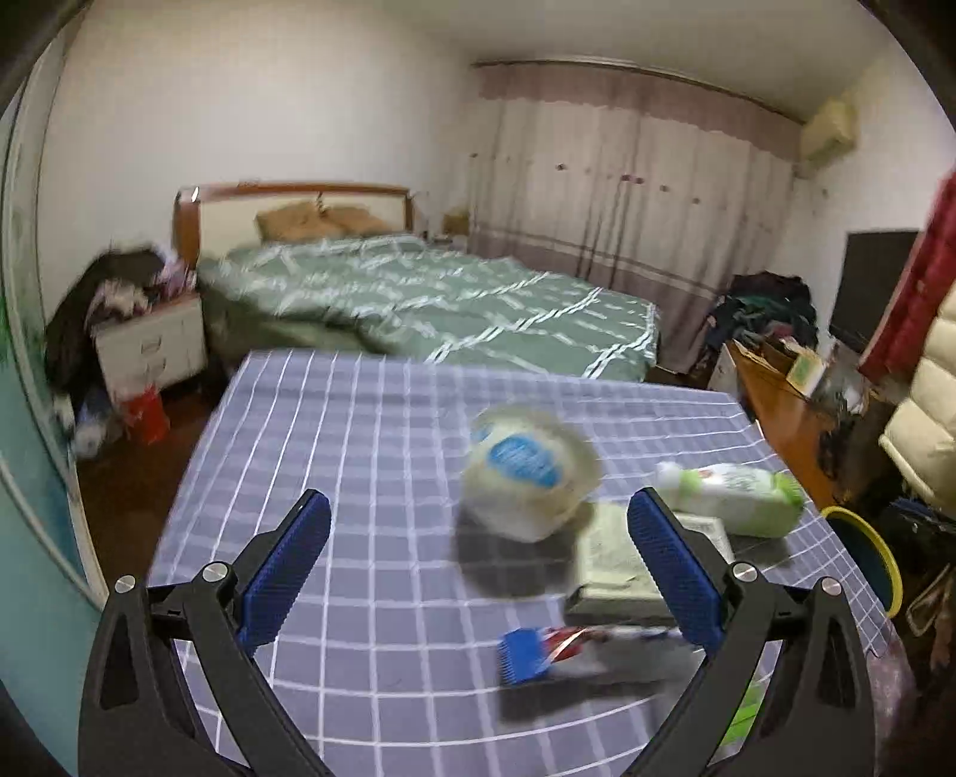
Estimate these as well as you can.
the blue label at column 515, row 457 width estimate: 1.0 inches.
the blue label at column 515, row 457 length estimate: 1.7 inches.
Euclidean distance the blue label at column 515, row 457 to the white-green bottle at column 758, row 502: 8.7 inches.
